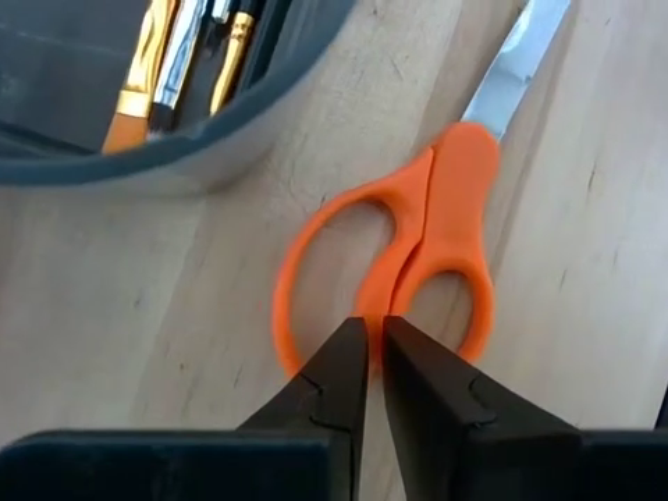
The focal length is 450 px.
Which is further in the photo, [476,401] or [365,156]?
[365,156]

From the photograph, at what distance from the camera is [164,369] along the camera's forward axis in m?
0.109

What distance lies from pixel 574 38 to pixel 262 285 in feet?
0.354

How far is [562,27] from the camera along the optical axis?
0.123m

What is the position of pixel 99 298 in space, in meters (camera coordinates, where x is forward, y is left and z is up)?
(0.106, 0.056, -0.011)

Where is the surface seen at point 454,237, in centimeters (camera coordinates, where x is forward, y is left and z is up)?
(11.5, -3.0, 0.3)

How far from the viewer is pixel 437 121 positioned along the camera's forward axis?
118mm

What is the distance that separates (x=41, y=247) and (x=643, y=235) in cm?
15.8

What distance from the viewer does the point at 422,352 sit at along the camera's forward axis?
8.3 centimetres

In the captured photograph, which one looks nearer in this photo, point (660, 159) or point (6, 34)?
point (6, 34)

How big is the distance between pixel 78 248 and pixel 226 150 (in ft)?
0.137

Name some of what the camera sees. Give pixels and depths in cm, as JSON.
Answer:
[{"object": "orange-handled scissors", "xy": [448, 176], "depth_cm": 11.4}]

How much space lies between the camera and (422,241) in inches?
4.49

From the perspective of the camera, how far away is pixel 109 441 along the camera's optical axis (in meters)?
0.034

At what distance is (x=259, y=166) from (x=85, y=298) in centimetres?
5.2

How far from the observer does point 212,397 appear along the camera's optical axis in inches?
4.34

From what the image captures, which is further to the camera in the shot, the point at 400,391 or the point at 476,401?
the point at 400,391

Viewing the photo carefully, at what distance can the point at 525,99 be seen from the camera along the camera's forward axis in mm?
121
